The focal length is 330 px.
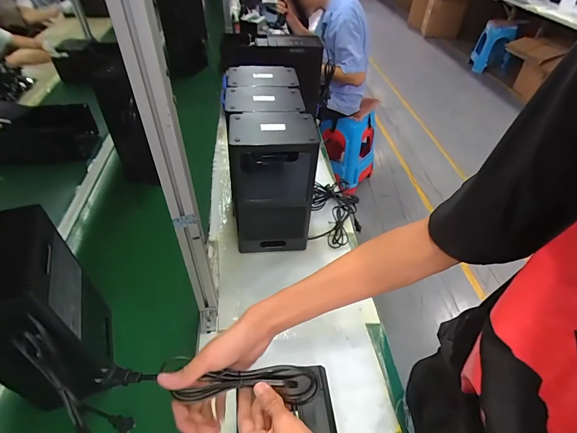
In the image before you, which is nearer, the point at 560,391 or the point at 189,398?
the point at 560,391

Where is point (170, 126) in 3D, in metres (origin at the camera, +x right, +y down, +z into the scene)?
(-0.160, -0.122, 0.449)

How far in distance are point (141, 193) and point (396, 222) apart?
1.791 m

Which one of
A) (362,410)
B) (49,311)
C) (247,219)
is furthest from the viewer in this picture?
(247,219)

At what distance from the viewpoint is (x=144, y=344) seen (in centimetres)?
108.9

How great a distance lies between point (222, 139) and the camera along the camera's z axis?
1.338 meters

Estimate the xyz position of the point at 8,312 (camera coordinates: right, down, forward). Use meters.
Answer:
(-0.372, 0.128, 0.440)

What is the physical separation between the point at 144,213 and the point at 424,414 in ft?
3.115

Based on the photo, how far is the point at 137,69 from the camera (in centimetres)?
41.6

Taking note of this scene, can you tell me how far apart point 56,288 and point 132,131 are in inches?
21.57

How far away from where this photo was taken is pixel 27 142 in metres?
1.219

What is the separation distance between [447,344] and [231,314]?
49.6 cm

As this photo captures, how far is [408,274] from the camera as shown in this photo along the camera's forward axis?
39.8 centimetres

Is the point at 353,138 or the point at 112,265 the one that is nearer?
the point at 112,265

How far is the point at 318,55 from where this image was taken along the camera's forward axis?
1.202m

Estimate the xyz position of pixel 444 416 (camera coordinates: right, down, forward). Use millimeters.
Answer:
(193, 246, 408)

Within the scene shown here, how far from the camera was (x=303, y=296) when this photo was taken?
40.8 centimetres

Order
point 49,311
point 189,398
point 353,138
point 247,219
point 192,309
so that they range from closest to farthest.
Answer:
point 189,398
point 49,311
point 247,219
point 192,309
point 353,138

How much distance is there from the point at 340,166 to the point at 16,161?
5.473ft

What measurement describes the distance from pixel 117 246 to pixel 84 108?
2.105ft

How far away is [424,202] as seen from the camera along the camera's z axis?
7.804ft

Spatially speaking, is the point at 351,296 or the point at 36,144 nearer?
the point at 351,296

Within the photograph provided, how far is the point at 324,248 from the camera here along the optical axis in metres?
0.952
